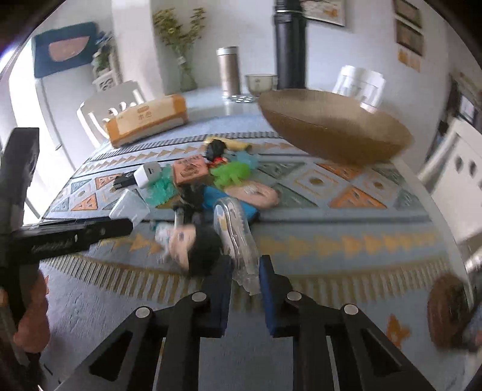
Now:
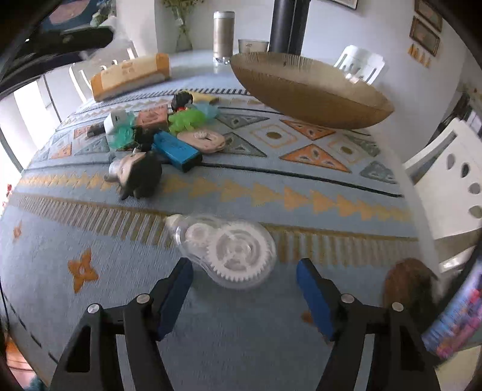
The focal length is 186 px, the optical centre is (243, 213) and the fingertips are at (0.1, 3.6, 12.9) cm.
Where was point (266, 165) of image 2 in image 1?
[319, 215]
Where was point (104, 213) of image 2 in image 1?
[163, 280]
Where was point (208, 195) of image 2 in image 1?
[278, 255]
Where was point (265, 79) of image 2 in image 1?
[298, 123]
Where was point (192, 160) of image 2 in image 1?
[252, 220]
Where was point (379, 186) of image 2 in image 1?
[411, 215]
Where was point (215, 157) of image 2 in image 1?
[272, 212]
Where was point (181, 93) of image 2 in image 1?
[214, 141]
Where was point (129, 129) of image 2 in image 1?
[169, 185]
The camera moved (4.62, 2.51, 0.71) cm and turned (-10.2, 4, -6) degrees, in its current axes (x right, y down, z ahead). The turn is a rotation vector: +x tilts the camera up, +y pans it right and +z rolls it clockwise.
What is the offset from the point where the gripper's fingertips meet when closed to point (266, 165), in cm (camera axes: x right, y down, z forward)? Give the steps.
Match in image 1: (319, 215)
Lens distortion: too large to triangulate
Estimated depth ≈ 18.1 cm
Right of the camera ≈ 2.3 cm
Down from the camera ≈ -4.9 cm
Offset = (right, down, depth) - fingertips = (2.3, -4.9, 18.1) - (0.1, 3.6, 12.9) = (2.2, -8.5, 5.2) cm
Between the fingers? no
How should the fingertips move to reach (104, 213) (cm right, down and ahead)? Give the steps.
Match in image 1: (163, 280)
Lens distortion: too large to triangulate
Estimated depth ≈ 14.1 cm
Right of the camera ≈ -13.2 cm
Down from the camera ≈ 0.0 cm
Offset = (right, down, depth) - fingertips = (-13.2, 0.0, 14.1) - (0.1, 3.6, 12.9) = (-13.3, -3.6, 1.2) cm
Between the fingers? no
